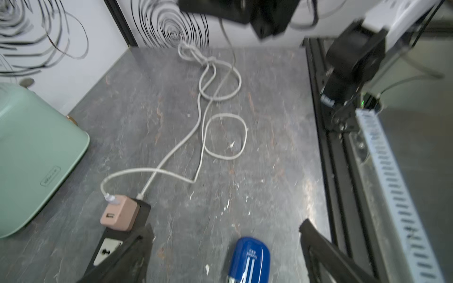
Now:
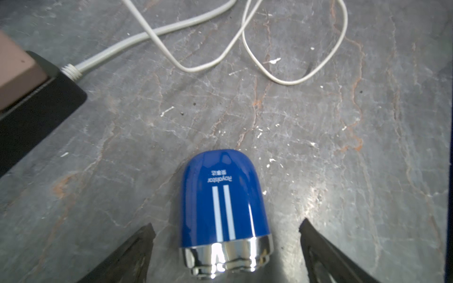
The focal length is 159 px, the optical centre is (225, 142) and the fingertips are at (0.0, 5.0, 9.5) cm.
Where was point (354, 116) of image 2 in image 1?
[276, 158]
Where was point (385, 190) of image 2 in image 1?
[297, 188]
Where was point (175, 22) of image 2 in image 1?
[175, 145]
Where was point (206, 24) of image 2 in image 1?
[191, 138]
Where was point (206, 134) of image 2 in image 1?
[214, 198]
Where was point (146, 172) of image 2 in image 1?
[195, 229]
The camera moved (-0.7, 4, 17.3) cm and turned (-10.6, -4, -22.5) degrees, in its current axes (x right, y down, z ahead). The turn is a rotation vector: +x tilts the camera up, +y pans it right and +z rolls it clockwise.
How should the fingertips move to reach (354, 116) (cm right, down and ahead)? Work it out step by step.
In image 1: (276, 158)
Lens distortion: small
With the camera's turn undone = (276, 158) rotated by (10.6, 4, 22.5) degrees = (283, 150)
Shift in x = 283 − 354 = -71 px
Pixels from centre = 283 − 225 = 58 px
Depth = (focal length × move right − pixels from centre × move ahead) / shift = (159 × (-0.7) − 58 × 17.3) / (-71) = (-111.3 − 1003.4) / (-71) = -1114.7 / (-71) = 15.7 cm
Right of the camera ≈ 12.9 cm
Down from the camera ≈ -2.5 cm
Offset = (right, down, depth) − fingertips = (12.9, -2.5, 15.7) − (0.0, 5.0, 9.5) = (12.9, -7.5, 6.2) cm
Between the fingers? no
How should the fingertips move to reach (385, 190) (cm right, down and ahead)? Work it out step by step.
In image 1: (297, 188)
Lens distortion: small
With the camera's turn undone = (297, 188) rotated by (10.6, 4, 22.5) degrees = (289, 184)
Shift in x = 289 − 385 = -96 px
Pixels from centre = 289 − 225 = 64 px
Depth = (focal length × move right − pixels from centre × move ahead) / shift = (159 × (-0.7) − 64 × 17.3) / (-96) = (-111.3 − 1107.2) / (-96) = -1218.5 / (-96) = 12.7 cm
Right of the camera ≈ 12.9 cm
Down from the camera ≈ 3.6 cm
Offset = (right, down, depth) − fingertips = (12.9, 3.6, 12.7) − (0.0, 5.0, 9.5) = (12.9, -1.4, 3.2) cm
Between the fingers? no
